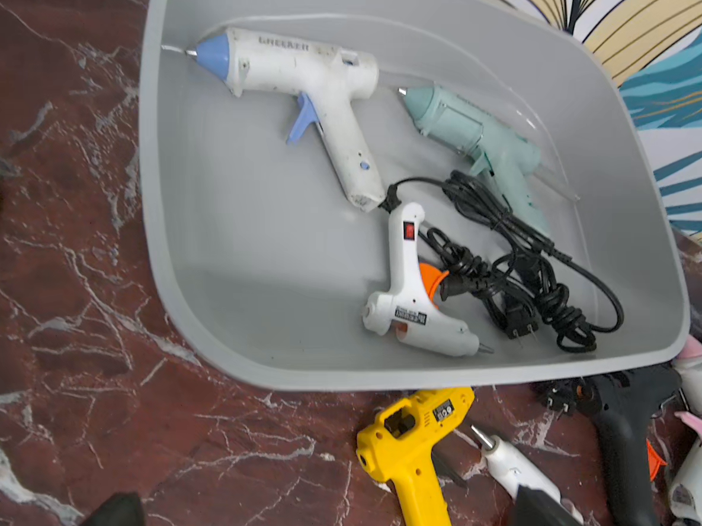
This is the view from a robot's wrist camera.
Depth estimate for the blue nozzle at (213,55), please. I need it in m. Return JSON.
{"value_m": 0.313}

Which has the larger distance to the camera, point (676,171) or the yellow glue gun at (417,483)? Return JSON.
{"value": "point (676,171)"}

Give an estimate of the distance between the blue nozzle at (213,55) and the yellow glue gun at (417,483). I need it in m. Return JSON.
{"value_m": 0.340}

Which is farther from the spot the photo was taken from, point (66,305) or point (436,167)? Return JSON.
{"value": "point (436,167)"}

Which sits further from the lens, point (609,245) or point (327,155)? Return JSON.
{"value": "point (609,245)"}

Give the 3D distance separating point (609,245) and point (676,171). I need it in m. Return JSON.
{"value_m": 0.215}

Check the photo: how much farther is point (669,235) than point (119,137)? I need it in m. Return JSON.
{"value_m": 0.112}

